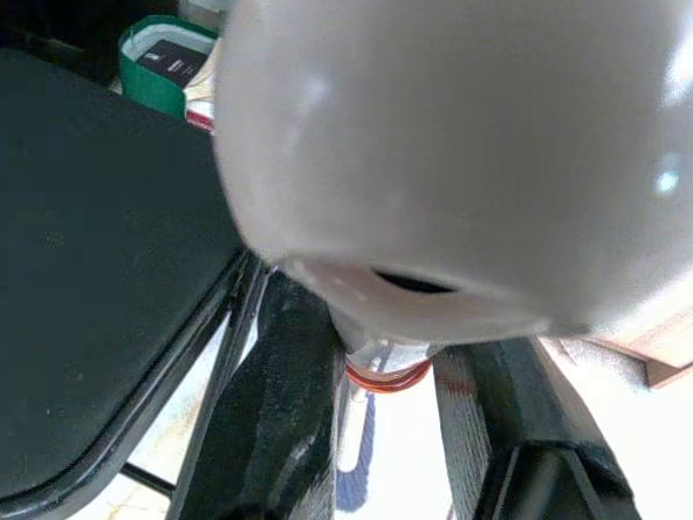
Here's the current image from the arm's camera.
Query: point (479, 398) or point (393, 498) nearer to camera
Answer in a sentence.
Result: The nearer to the camera, of point (479, 398) and point (393, 498), is point (479, 398).
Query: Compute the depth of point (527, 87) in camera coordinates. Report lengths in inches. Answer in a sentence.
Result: Looking through the camera, point (527, 87) is about 1.9 inches away.
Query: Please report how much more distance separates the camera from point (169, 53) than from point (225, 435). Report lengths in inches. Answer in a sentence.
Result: Relative to point (225, 435), point (169, 53) is further back by 31.1 inches.
